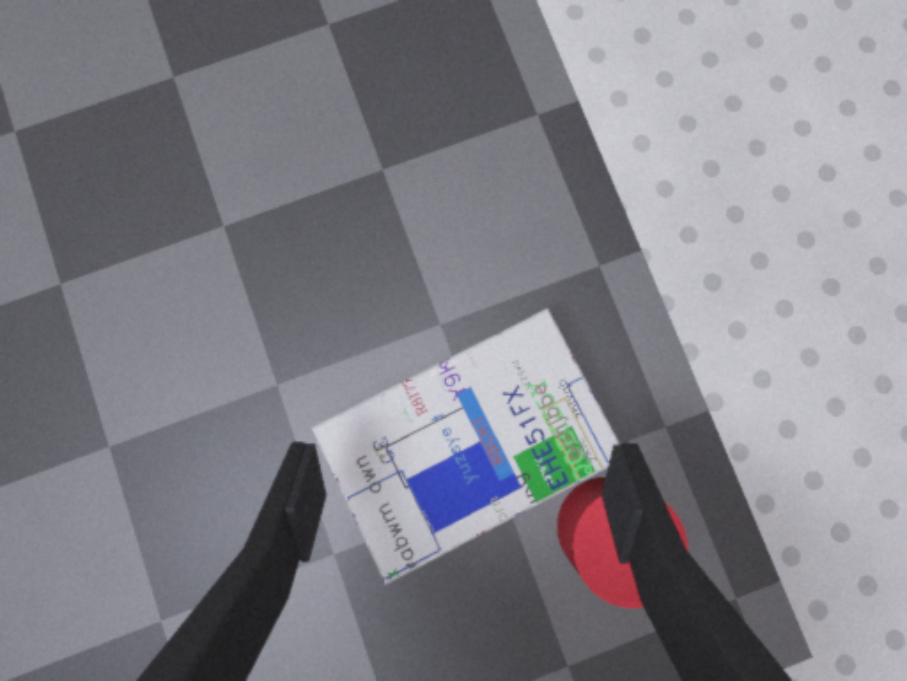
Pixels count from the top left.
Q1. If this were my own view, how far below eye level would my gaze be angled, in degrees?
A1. 84°

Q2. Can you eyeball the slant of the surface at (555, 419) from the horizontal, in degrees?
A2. 0°

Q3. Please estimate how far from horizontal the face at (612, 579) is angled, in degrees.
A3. 0°

